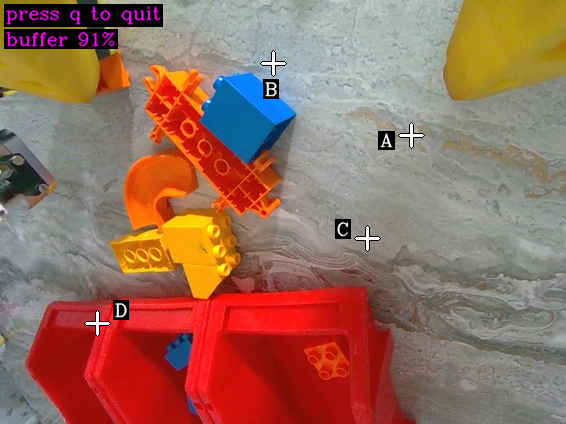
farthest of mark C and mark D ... mark D
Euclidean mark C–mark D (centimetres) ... 27
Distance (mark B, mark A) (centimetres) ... 9
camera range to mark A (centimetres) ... 19
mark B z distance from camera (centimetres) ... 20
